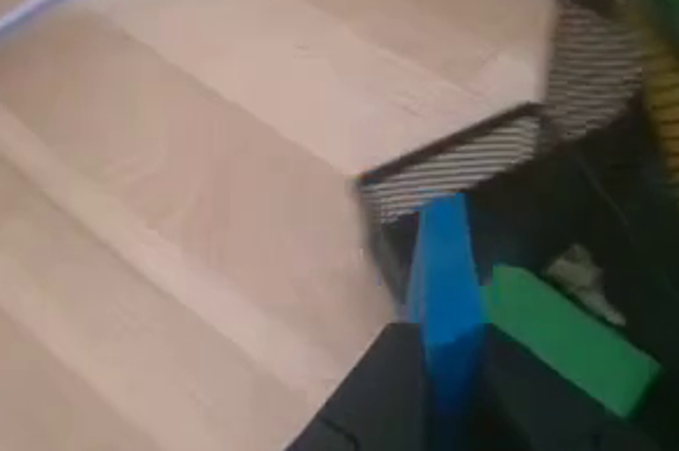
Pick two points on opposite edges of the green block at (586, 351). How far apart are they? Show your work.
Actual span ≈ 4.6 cm
Opposite edges: (492, 283), (644, 393)
Apparent span = sqrt((644 - 492)^2 + (393 - 283)^2) = 188 px
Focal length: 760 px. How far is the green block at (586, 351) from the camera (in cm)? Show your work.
Depth = focal length * actual span / apparent span = 760 * 4.6 / 188 = 18.6 cm
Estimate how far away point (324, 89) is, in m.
0.243
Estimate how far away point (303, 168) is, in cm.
23.0
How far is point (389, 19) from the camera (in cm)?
25.3
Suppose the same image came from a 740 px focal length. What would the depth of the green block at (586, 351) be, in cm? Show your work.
Depth = focal length * actual span / apparent span = 740 * 4.6 / 188 = 18.1 cm
